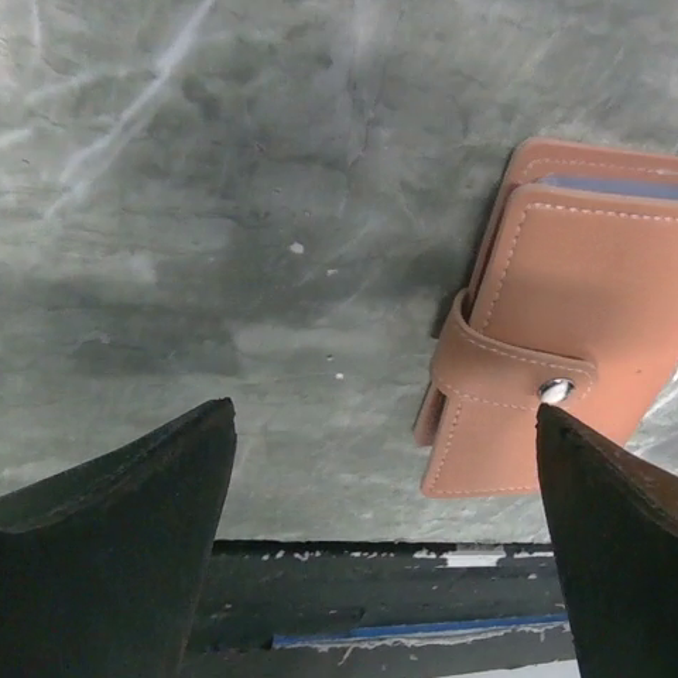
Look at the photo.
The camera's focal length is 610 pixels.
lateral correction for the card holder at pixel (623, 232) (centimeters) ... 5.4 to the right
